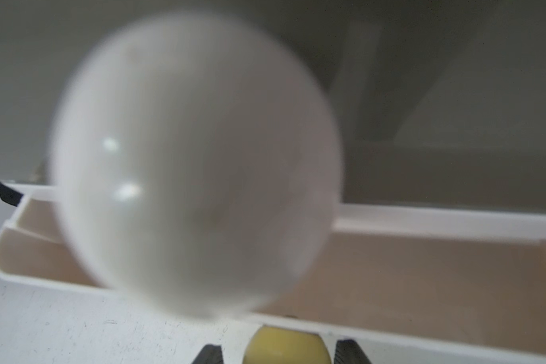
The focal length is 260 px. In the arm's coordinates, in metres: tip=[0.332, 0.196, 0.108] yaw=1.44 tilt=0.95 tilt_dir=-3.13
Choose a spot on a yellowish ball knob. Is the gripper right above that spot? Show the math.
Yellowish ball knob: at (288, 363)
Where the gripper would land: (276, 353)
Error right in the image ≈ 0.006 m
Error up in the image ≈ -0.001 m
Image right, in the arm's axes = (cos(yaw), sin(yaw)) = (cos(1.44), sin(1.44)) = (0.130, 0.991)
Image up, in the arm's axes = (-sin(yaw), cos(yaw)) = (-0.991, 0.130)
Move = error right × image right + error up × image up = 0.006 × (0.130, 0.991) + (-0.001) × (-0.991, 0.130) = (0.002, 0.006) m
Goal = tip + move = (0.332, 0.196) + (0.002, 0.006) = (0.334, 0.202) m
Length of the move = √(0.002² + 0.006²) = 0.006 m
Lined up (within 0.02 m)? 0.006 < 0.02, so yes
